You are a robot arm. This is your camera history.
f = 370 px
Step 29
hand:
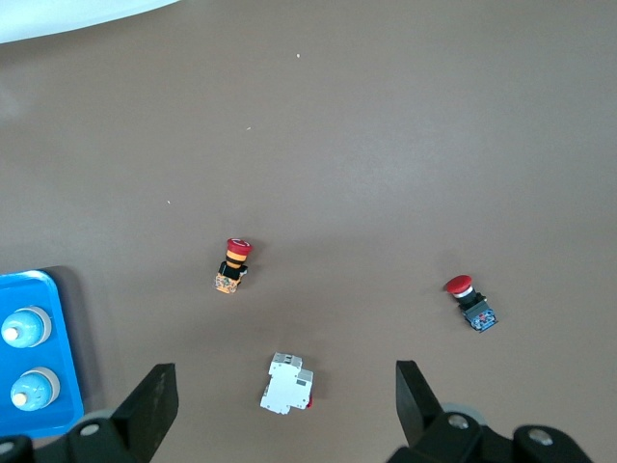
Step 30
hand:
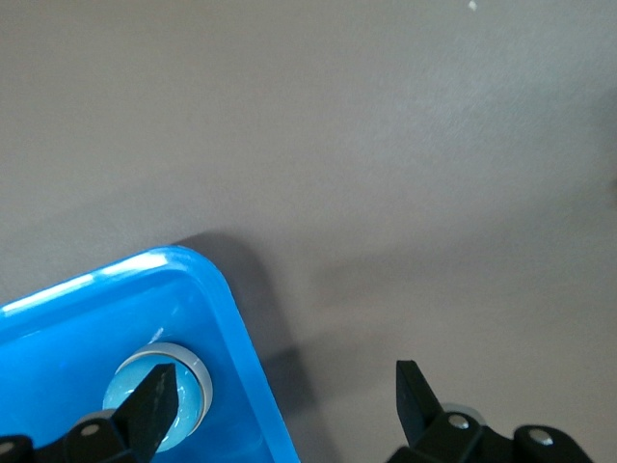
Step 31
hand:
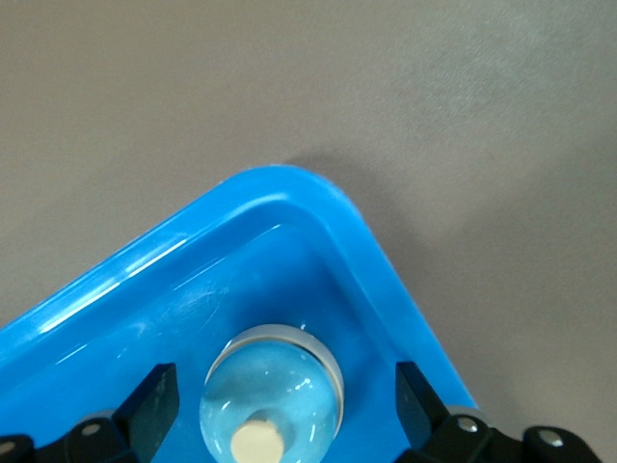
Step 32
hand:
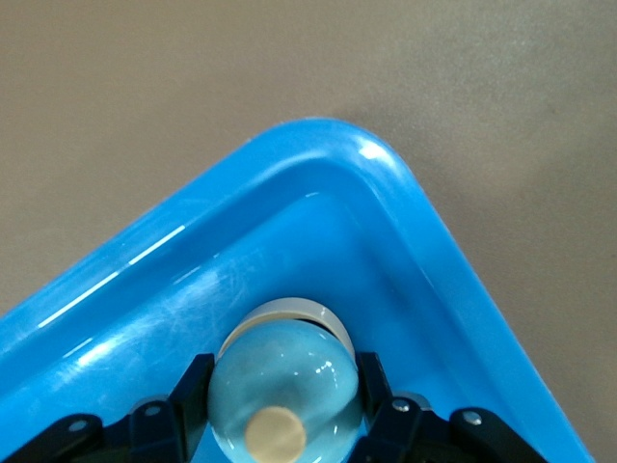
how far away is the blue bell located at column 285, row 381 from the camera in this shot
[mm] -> 120
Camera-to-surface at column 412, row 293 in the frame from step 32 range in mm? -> 145
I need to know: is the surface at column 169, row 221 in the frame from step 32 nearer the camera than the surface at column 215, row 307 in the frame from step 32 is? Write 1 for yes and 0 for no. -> 1
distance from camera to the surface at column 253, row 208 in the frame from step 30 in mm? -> 236
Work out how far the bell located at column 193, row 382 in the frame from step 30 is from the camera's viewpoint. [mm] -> 228
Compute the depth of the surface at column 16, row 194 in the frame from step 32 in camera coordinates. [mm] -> 170
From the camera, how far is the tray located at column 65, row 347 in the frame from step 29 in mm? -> 567
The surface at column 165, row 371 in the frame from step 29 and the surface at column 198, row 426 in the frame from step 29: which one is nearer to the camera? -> surface at column 165, row 371 in the frame from step 29
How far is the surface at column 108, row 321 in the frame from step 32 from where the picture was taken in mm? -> 161
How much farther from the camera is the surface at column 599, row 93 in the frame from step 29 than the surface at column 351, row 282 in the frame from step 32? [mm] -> 364
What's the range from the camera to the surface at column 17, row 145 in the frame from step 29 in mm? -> 581
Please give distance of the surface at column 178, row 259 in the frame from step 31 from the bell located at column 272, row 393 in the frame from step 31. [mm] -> 65
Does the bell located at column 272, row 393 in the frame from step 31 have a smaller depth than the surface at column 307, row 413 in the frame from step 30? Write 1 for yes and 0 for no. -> 1
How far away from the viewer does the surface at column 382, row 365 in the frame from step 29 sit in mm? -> 570
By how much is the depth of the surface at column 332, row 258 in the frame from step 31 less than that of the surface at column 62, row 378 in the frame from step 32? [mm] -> 26
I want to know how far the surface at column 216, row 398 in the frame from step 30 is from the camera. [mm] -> 248
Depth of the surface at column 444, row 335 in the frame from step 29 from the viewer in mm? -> 560
